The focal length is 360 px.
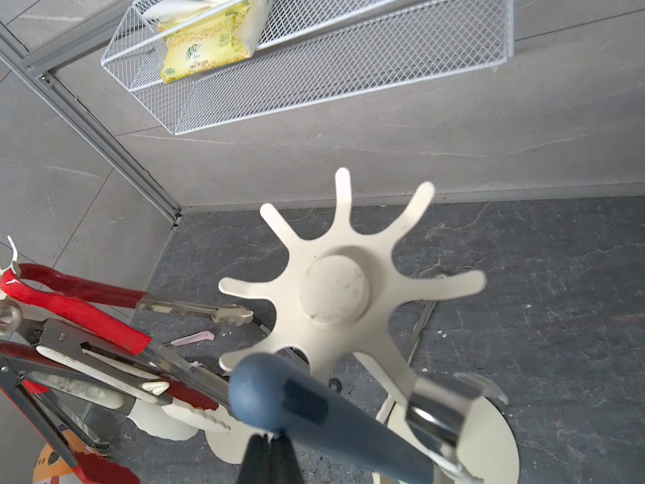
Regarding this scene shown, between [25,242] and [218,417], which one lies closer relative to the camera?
[218,417]

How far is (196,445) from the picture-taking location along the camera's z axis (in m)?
0.55

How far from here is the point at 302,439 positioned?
0.306ft

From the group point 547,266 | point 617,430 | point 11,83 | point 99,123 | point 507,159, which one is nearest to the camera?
point 617,430

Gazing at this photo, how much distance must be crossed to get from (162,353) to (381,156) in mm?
447

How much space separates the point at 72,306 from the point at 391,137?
1.571 ft

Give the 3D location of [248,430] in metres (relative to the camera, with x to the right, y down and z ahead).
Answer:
(-0.116, 0.268, 0.529)

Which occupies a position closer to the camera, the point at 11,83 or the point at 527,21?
the point at 527,21

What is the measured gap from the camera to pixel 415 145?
580mm

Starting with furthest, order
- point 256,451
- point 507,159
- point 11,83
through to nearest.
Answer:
1. point 11,83
2. point 507,159
3. point 256,451

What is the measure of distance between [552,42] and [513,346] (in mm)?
327

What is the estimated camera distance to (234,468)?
51.3cm

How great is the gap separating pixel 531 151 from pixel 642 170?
0.13 meters

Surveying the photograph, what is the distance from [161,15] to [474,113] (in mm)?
404

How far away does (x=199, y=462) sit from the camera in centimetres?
53.4

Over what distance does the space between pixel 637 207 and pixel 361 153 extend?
1.203 feet

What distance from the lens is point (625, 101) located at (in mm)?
458

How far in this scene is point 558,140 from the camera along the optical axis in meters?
0.52

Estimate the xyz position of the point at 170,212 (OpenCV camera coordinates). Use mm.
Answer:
(-412, -74, 914)

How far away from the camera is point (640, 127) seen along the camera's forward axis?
478 millimetres

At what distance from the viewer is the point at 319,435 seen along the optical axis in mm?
97

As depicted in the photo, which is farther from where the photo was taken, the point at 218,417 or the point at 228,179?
the point at 228,179

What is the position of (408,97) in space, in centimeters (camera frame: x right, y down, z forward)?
(11.4, -18.5, 51.5)
